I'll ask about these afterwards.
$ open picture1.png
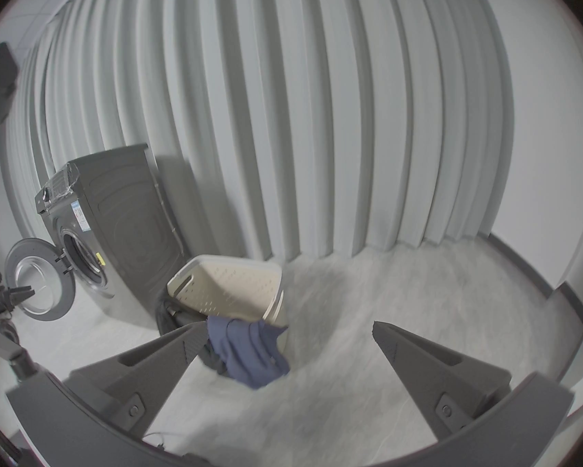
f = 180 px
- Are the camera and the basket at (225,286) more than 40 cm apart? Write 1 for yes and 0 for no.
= 1
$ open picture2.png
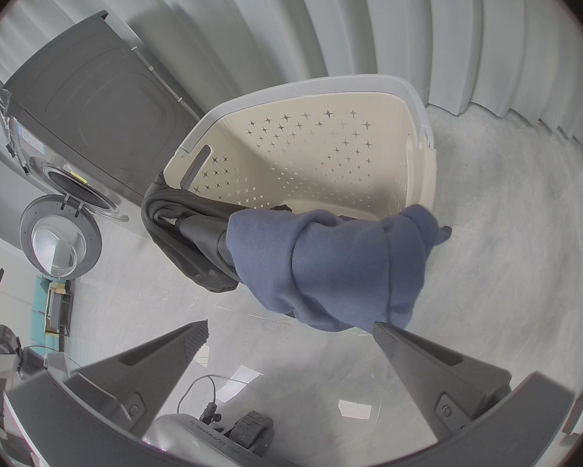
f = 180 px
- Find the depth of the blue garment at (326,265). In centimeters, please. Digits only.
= 9.8
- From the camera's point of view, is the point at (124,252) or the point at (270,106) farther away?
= point at (124,252)
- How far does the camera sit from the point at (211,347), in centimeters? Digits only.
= 47.6
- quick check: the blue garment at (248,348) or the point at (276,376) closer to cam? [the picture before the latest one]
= blue garment at (248,348)
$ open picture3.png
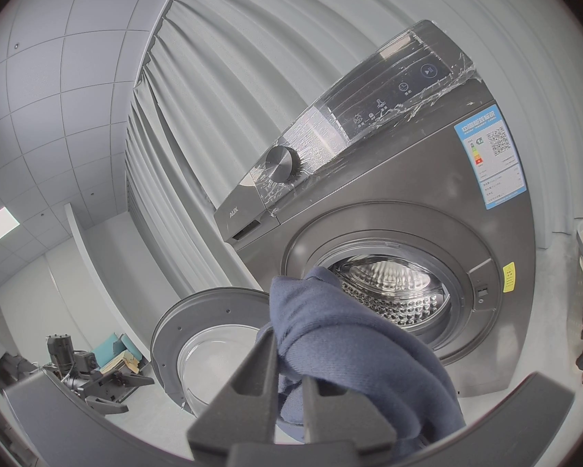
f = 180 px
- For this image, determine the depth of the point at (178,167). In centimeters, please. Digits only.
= 122.9
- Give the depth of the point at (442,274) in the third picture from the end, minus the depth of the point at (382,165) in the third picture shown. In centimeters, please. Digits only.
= 63.8
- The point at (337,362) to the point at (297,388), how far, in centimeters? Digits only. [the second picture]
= 12.5
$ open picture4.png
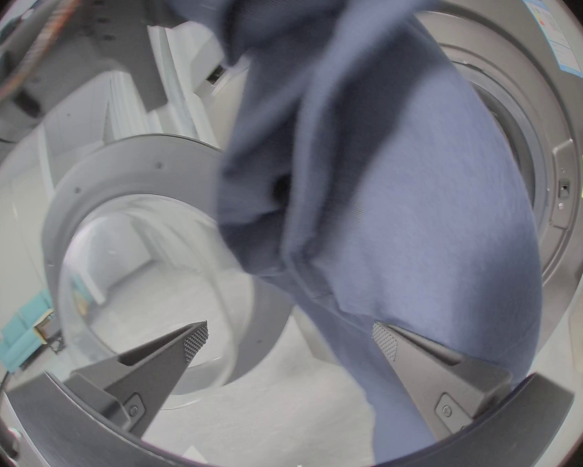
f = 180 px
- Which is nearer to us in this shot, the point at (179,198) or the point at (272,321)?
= point at (179,198)
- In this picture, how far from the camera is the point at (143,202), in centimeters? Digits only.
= 17.9
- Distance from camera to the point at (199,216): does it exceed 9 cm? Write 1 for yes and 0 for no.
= 1
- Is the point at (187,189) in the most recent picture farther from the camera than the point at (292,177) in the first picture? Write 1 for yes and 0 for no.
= 0
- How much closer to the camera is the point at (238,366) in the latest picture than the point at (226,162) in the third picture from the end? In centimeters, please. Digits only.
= 11.1
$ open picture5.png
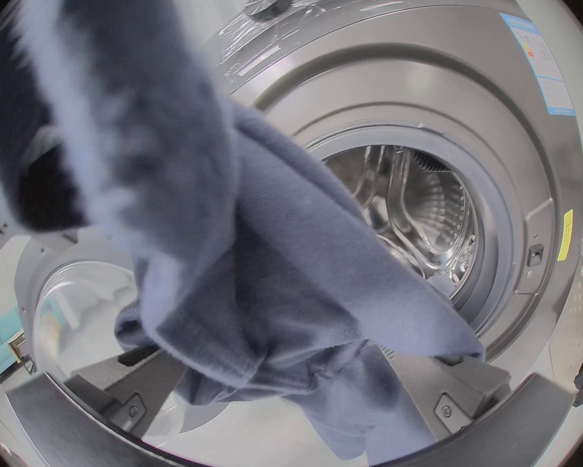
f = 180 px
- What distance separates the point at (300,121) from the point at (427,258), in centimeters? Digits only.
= 45.7
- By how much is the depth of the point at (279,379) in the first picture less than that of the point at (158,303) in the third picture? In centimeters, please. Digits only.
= 258.3
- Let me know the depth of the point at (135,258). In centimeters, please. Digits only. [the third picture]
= 308.2
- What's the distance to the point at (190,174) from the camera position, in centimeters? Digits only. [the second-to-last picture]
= 19.7
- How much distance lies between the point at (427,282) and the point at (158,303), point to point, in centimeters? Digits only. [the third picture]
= 443.9
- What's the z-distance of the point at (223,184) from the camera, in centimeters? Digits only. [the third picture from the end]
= 112.7
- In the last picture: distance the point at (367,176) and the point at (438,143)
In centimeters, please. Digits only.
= 30.1
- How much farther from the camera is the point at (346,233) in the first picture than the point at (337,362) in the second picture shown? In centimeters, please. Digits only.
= 66.4
